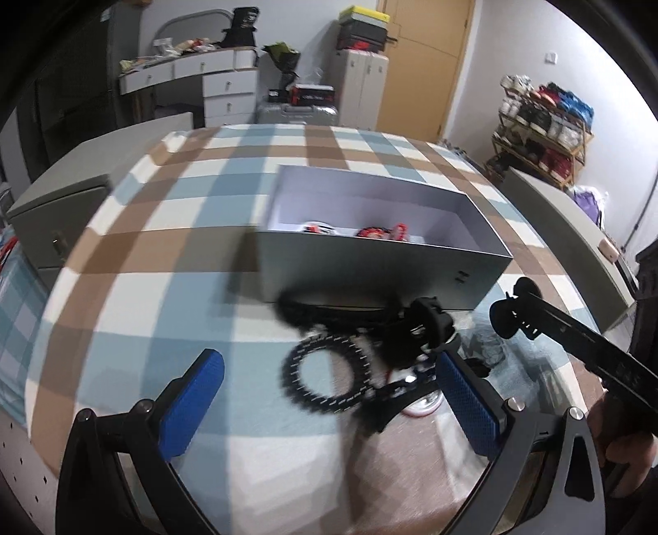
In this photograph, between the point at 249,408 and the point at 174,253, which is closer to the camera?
the point at 249,408

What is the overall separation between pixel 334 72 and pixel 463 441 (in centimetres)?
201.5

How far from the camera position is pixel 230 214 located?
0.817 ft

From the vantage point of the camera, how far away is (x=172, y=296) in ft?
0.564

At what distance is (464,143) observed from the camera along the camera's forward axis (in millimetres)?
1874

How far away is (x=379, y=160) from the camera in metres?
0.406

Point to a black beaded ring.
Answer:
(329, 371)

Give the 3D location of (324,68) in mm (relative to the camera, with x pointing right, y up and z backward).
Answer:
(-40, 1677, -1479)

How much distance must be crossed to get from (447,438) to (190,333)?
18.6 cm

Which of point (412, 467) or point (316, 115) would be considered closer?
point (412, 467)

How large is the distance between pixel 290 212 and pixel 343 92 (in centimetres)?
154.8

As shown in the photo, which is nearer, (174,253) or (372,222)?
(174,253)

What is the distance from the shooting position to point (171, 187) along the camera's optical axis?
0.922ft

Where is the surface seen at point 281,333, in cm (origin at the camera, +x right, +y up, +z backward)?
(-3.3, -3.5, -16.7)

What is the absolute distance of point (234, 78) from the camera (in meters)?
1.099

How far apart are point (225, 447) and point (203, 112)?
6.626 ft

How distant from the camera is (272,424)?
125 mm

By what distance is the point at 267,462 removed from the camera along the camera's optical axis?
11.0cm
